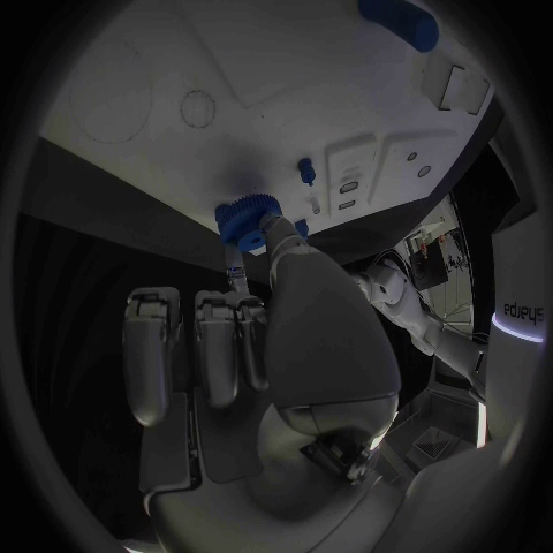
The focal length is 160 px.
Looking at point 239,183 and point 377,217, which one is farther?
point 377,217

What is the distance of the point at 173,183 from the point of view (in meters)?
0.115

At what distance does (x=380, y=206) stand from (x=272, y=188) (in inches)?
8.05

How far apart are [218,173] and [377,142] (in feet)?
0.516

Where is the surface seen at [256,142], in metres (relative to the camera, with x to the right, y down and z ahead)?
(-0.014, -0.086, 0.106)

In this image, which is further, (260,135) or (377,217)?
(377,217)

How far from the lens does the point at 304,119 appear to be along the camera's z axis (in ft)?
0.306

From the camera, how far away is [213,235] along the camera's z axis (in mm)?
222

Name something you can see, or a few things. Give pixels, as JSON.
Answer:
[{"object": "blue toothed gear", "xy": [243, 220]}]

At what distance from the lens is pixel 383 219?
0.280 meters

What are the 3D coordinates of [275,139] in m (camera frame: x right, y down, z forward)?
(0.002, -0.089, 0.107)

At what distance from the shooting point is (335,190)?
6.58 inches

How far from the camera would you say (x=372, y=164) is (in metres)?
0.130

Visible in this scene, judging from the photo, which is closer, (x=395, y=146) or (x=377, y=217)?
(x=395, y=146)

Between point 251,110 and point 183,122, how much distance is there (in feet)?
0.155

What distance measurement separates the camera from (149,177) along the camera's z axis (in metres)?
0.098

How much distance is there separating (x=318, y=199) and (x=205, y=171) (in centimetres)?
14.1

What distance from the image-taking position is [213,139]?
3.70 inches
